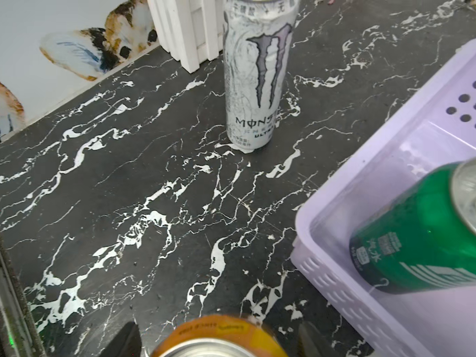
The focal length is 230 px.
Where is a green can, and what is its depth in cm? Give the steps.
Pixel: (463, 231)
Edge pixels: (445, 165), (459, 285)
Size in pixels = sqrt((459 - 445)^2 + (285 - 165)^2) = 121 px
Physical size: about 6.5 cm
Distance = focal length * physical size / size in pixels = 230 * 6.5 / 121 = 12.4 cm
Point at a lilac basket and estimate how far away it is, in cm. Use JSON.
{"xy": [466, 341], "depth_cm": 18.7}
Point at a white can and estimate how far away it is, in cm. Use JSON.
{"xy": [259, 21], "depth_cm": 15.7}
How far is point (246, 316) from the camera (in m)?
0.208
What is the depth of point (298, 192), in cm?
25.4
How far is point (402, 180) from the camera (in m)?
0.246
